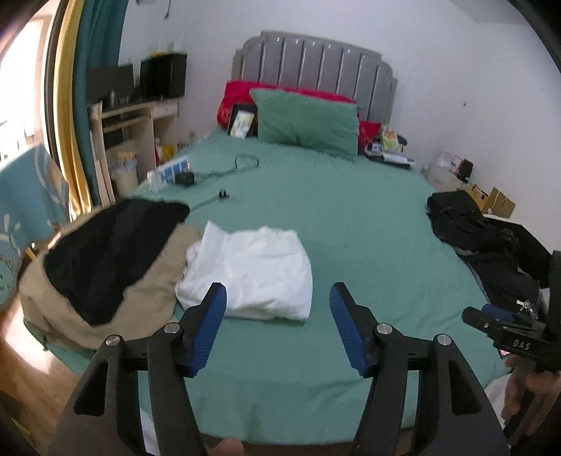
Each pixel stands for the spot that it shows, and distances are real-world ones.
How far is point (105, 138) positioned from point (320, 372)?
200.3 cm

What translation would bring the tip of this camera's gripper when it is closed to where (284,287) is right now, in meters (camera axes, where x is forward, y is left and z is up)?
(0.227, -0.014, -0.062)

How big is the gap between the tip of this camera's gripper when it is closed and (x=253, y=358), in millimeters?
237

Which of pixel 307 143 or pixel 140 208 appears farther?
pixel 307 143

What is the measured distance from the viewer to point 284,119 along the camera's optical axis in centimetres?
119.1

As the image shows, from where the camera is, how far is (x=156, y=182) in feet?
2.101

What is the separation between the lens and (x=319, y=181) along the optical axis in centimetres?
86.9

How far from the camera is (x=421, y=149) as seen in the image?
72.40 inches

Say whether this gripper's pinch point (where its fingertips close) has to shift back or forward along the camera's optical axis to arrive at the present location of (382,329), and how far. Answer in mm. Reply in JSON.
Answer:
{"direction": "back", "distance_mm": 59}

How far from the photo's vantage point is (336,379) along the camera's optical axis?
0.905 feet

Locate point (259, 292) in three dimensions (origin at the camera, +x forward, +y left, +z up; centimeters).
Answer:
(34.8, 2.8, -10.2)

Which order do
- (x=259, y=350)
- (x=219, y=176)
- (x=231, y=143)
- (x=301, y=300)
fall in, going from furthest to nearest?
1. (x=231, y=143)
2. (x=219, y=176)
3. (x=301, y=300)
4. (x=259, y=350)

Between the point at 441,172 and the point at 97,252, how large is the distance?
8.694ft

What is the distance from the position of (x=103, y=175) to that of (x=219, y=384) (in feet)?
5.207

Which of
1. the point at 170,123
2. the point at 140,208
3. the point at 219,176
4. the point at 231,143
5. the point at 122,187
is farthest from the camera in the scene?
the point at 170,123

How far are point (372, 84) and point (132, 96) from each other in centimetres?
209.3

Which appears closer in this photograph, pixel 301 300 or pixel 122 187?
pixel 301 300

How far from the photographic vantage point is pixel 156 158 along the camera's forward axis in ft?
5.254

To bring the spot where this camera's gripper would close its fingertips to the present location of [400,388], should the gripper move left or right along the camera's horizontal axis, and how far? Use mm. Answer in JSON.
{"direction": "right", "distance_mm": 37}

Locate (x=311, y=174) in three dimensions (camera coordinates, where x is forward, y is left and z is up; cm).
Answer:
(92.1, -15.3, 24.5)

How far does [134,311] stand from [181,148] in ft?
6.855

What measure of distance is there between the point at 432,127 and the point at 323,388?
8.191 ft

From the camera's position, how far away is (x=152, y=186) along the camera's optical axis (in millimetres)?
632

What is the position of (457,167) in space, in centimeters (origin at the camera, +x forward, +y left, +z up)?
(169.8, -199.1, 69.0)

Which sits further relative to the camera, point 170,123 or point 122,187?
point 170,123

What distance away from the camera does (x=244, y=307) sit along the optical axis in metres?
0.336

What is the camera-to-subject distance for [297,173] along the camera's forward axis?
911 millimetres
